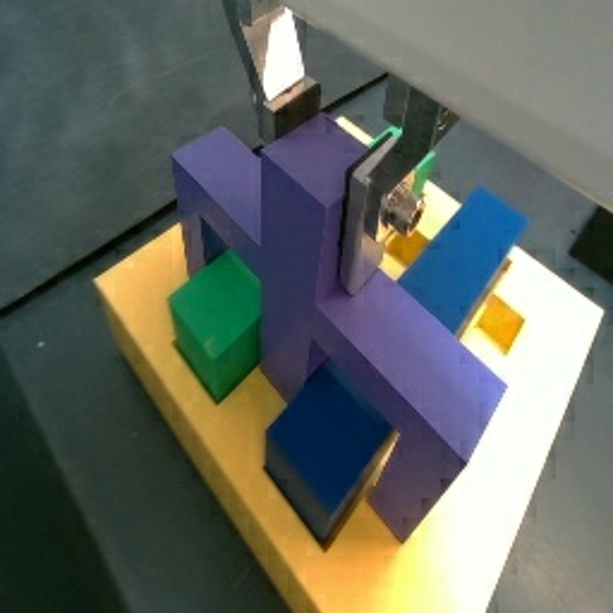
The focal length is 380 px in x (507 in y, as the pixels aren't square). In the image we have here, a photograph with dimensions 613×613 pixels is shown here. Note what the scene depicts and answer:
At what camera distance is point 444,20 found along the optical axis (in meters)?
0.063

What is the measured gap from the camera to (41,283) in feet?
0.902

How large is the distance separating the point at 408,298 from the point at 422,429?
39 mm

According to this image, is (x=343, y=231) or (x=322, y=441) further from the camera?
(x=322, y=441)

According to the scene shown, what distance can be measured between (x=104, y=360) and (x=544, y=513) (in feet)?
0.970

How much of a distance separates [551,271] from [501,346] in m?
0.137

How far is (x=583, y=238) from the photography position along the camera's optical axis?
34.4 cm

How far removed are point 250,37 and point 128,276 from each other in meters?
0.148

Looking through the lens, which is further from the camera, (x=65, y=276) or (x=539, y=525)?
(x=65, y=276)

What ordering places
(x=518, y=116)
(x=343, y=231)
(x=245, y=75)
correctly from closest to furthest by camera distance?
(x=518, y=116)
(x=343, y=231)
(x=245, y=75)

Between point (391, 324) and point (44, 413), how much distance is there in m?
0.221

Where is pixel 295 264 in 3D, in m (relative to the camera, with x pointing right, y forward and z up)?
(-0.001, 0.137, 0.012)

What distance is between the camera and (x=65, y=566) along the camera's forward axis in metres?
0.168

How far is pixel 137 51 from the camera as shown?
311 mm

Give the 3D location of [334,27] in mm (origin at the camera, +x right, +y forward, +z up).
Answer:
(7, 81, 46)

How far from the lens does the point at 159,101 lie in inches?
12.68

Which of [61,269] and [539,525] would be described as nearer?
[539,525]

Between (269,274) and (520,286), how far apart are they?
0.188 meters

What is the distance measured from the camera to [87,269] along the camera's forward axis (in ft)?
0.964

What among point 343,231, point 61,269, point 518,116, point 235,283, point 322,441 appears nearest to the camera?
point 518,116

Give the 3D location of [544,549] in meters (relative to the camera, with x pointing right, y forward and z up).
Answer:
(0.146, 0.221, -0.107)

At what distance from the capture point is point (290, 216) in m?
0.127

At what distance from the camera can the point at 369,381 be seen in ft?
0.438
